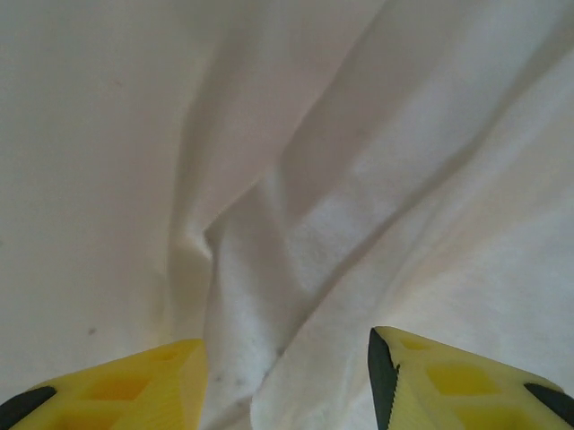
Roughly how far is pixel [364, 152] from pixel [224, 375] in the actual scene?
Options: 18.0 cm | 9.1 cm | 70.5 cm | 35.6 cm

9.1 cm

Tell me the distance from the viewpoint to pixel [310, 220].
Options: 9.8 cm | 5.1 cm | 2.6 cm

9.8 cm

Out of pixel [224, 375] and pixel [457, 40], which one is the farther away?
Options: pixel [457, 40] | pixel [224, 375]

pixel [224, 375]

